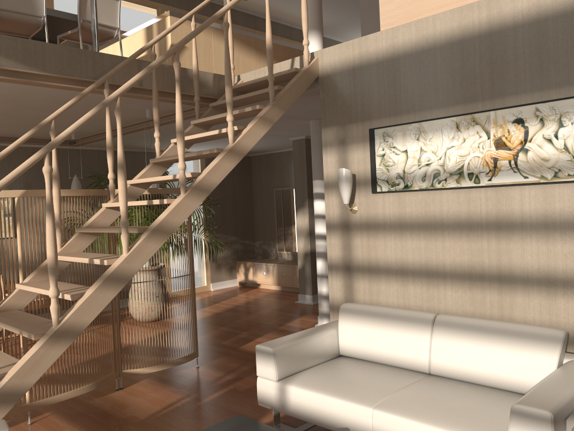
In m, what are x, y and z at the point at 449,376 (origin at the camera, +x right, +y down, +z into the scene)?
(0.95, 0.94, 3.05)

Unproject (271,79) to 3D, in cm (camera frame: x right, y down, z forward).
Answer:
(-11, -101, 390)

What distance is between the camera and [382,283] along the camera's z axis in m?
3.96

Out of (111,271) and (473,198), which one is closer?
(111,271)

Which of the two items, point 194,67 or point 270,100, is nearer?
point 270,100

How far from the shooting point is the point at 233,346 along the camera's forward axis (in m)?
5.42

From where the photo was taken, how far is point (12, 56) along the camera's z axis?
359 centimetres

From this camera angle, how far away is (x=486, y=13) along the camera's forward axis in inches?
130

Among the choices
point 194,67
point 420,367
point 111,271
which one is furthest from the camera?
point 194,67

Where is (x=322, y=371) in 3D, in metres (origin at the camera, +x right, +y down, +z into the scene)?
(0.22, 0.98, 3.29)

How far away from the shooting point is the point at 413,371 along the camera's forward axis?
321 centimetres

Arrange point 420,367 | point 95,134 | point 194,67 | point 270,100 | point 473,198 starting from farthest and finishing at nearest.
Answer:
point 95,134
point 194,67
point 270,100
point 473,198
point 420,367

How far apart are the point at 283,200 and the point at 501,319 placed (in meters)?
6.18

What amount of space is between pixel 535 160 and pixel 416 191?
833 mm

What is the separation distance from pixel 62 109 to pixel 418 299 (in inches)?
113

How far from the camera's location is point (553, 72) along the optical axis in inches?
120

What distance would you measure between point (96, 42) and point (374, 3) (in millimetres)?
5361

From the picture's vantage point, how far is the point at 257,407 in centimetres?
379

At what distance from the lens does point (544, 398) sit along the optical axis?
7.36 ft

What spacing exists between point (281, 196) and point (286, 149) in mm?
841

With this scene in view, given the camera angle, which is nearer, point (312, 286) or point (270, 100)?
point (270, 100)

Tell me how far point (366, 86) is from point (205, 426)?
2691mm

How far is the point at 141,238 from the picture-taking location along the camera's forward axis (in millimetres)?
3111
